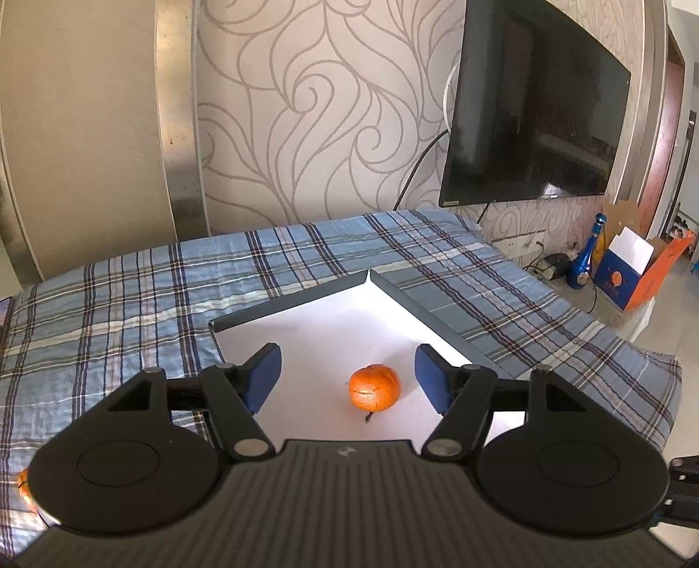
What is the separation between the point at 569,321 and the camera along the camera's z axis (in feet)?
1.136

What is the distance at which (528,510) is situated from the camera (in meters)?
0.039

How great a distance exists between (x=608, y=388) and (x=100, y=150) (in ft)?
2.332

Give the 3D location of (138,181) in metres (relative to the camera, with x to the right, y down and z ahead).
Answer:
(-0.317, -0.140, 0.404)

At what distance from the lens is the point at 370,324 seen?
32.2 centimetres

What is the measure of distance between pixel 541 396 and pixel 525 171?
2.630 ft

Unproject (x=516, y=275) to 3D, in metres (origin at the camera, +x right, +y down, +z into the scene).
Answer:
(0.239, 0.001, 0.423)

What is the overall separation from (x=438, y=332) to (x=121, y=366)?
0.995 feet

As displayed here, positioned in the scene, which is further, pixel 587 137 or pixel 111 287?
pixel 587 137

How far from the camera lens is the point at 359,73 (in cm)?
50.8

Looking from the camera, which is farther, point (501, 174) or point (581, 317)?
point (501, 174)

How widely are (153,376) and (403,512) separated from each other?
0.078 meters

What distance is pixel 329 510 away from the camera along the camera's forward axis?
44 millimetres

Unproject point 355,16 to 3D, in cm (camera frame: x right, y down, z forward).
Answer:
(1.2, -44.9, 43.9)

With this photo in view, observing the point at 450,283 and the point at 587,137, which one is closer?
the point at 450,283

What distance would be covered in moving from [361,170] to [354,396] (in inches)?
19.38

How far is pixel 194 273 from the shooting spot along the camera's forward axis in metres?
0.370

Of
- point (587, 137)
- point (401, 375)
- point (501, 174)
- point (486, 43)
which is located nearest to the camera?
point (401, 375)

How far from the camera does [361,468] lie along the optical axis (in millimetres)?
54

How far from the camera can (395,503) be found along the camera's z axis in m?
0.045

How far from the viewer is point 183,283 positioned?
0.357 meters

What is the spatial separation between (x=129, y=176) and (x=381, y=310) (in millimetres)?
411

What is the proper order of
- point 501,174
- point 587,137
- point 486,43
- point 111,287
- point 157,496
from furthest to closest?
point 587,137
point 501,174
point 486,43
point 111,287
point 157,496
